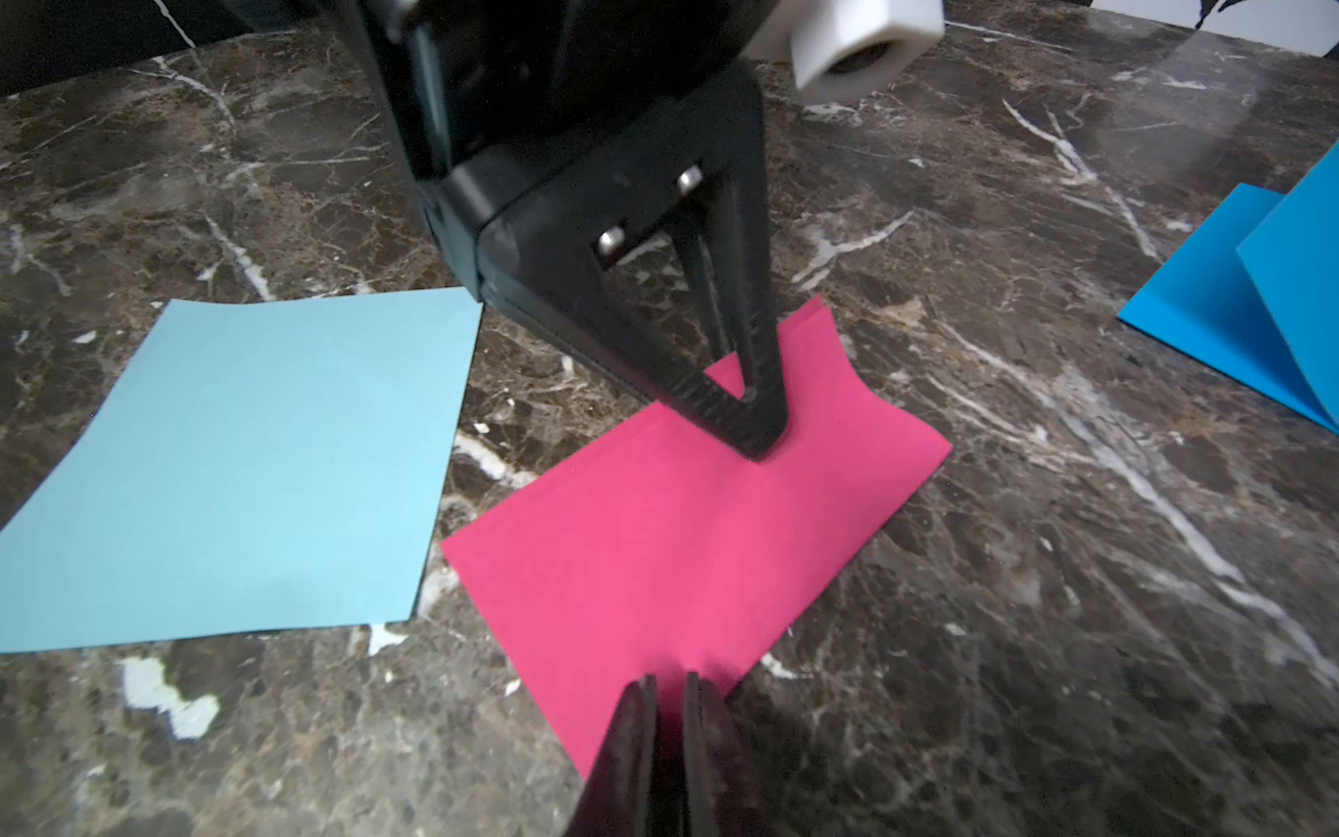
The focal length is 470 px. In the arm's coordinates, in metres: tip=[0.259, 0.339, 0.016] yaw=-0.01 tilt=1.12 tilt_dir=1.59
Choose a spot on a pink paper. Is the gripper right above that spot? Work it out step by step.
Pink paper: at (651, 566)
Spot straight below the gripper: (667, 705)
Error right in the picture ≈ -0.004 m
Error up in the picture ≈ 0.026 m
Picture right, in the arm's axes = (cos(yaw), sin(yaw)) = (cos(-0.01), sin(-0.01)) = (1.000, -0.010)
Picture up, in the arm's axes = (-sin(yaw), cos(yaw)) = (0.010, 1.000)
Move = error right × picture right + error up × picture up = -0.004 × (1.000, -0.010) + 0.026 × (0.010, 1.000) = (-0.004, 0.026) m
New position = tip + move = (0.259, 0.339) + (-0.004, 0.026) = (0.255, 0.365) m
Length of the move = √((-0.004)² + 0.026²) = 0.026 m
Lined up (within 0.02 m)? 0.026 ≥ 0.02, so no
